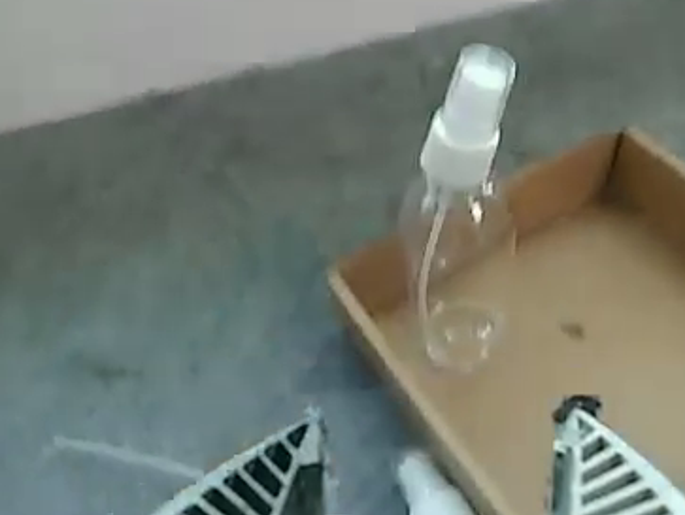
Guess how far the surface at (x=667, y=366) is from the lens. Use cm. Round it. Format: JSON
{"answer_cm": 34}

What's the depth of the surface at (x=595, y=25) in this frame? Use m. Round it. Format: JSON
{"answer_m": 0.49}

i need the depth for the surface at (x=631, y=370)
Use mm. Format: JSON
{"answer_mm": 342}

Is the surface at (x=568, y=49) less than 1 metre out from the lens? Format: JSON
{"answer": true}

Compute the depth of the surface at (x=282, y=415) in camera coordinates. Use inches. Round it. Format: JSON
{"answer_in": 14}

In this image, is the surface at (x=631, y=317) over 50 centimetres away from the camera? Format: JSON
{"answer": false}

